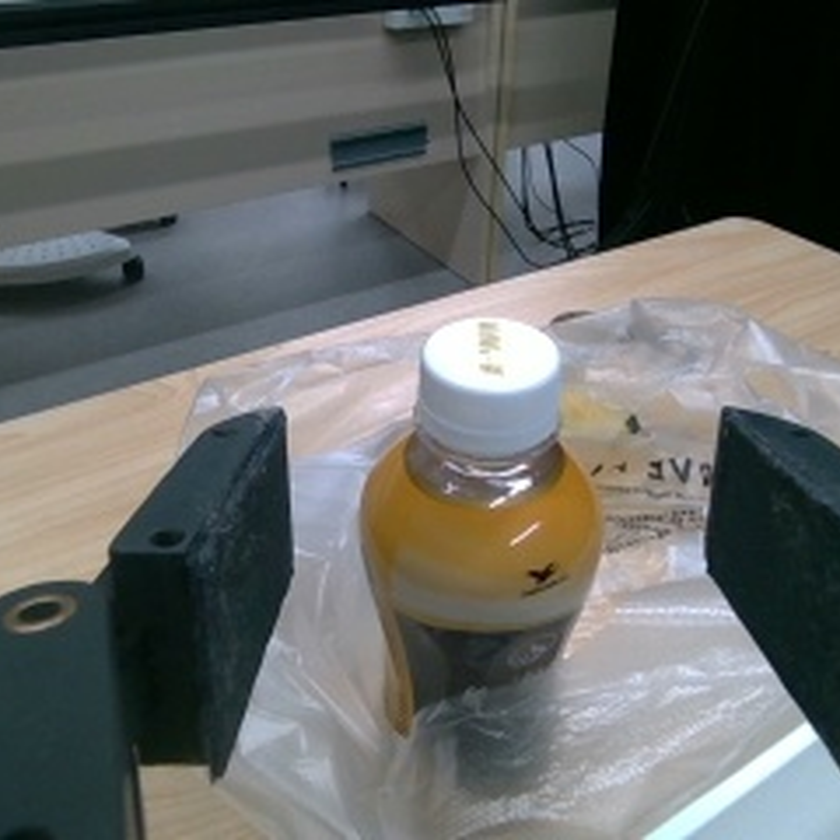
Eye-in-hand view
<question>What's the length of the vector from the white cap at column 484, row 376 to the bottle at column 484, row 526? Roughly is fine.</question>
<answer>roughly 3 cm</answer>
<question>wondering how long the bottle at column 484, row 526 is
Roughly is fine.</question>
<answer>roughly 8 cm</answer>
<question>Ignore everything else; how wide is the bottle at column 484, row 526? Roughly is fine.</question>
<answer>roughly 5 cm</answer>
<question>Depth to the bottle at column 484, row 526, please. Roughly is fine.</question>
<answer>roughly 16 cm</answer>
